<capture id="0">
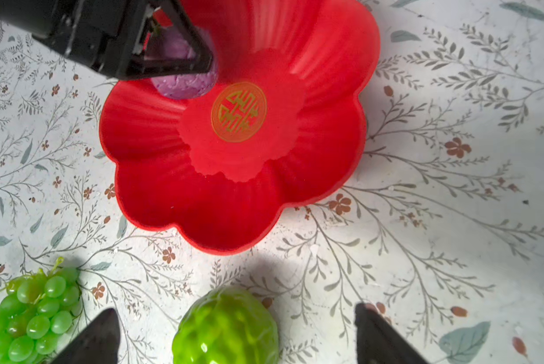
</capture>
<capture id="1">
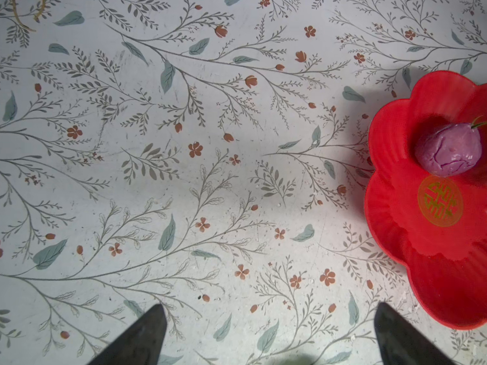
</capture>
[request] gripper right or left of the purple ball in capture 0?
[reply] right
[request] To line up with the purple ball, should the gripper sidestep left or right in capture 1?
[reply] right
